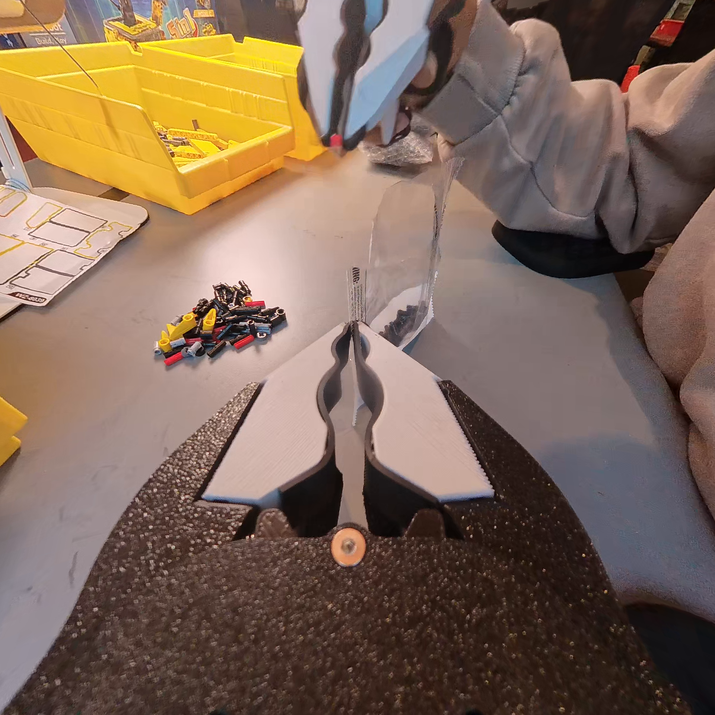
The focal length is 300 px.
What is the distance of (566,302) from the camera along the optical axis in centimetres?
30.3

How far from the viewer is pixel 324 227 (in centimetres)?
35.9

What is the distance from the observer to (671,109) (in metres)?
0.271

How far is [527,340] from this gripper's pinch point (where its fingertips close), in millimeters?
189

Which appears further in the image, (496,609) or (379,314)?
(379,314)

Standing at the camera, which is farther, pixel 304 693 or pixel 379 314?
pixel 379 314

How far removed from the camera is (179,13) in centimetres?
48.5

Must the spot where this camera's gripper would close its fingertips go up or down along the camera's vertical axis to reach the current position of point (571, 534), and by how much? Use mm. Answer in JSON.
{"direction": "down", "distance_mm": 49}

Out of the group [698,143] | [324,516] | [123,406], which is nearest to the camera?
[324,516]

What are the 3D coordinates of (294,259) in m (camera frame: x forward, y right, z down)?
(0.314, -0.066, -0.103)

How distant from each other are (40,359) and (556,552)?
0.311 metres

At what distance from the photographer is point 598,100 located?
0.293 meters

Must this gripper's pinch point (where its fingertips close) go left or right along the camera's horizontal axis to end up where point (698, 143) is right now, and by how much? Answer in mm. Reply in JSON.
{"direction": "right", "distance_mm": 299}

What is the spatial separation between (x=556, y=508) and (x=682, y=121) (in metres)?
0.391

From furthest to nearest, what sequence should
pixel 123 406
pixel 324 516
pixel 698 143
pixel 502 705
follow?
pixel 698 143 > pixel 123 406 > pixel 324 516 > pixel 502 705

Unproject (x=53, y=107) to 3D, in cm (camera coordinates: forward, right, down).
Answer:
(31.1, -31.5, -26.0)

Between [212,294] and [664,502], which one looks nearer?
[664,502]

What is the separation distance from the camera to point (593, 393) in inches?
9.27

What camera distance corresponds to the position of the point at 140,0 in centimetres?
44.0

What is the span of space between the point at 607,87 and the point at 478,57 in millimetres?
170

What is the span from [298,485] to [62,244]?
14.59 inches

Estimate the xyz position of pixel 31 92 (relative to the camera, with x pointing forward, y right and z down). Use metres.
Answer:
(0.309, -0.336, -0.272)

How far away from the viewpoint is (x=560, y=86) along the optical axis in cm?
26.8

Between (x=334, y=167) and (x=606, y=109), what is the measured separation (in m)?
0.338

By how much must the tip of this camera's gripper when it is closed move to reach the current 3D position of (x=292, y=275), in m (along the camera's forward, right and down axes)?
(0.146, -0.064, -0.067)

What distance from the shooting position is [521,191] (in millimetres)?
332

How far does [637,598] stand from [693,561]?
0.153ft
